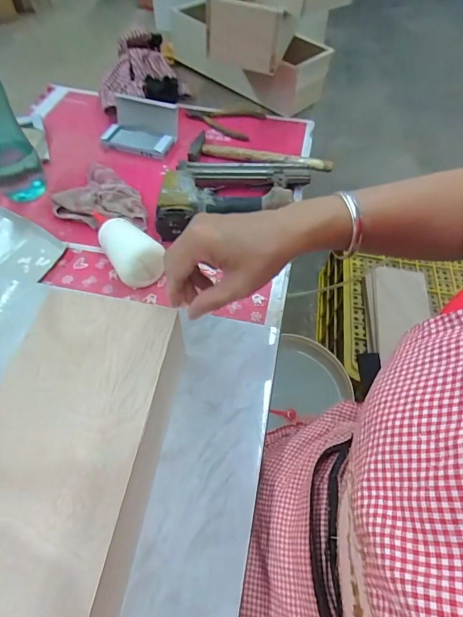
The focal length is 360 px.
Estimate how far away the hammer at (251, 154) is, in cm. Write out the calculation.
Edge pixels: (188, 150), (331, 162)
True size across the view ≈ 25.0 cm
Size in pixels = √((331 - 188)² + (162 - 150)²) = 144 px
Depth = focal length × true size / size in pixels = 360 × 25.0 / 144 = 62.5 cm
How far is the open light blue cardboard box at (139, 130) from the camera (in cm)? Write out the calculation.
Edge pixels: (110, 126), (176, 141)
True size across the view ≈ 12.2 cm
Size in pixels = √((176 - 110)² + (141 - 126)²) = 68 px
Depth = focal length × true size / size in pixels = 360 × 12.2 / 68 = 64.6 cm
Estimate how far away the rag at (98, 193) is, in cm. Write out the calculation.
Edge pixels: (51, 197), (141, 197)
True size across the view ≈ 13.9 cm
Size in pixels = 141 - 51 = 90 px
Depth = focal length × true size / size in pixels = 360 × 13.9 / 90 = 55.6 cm
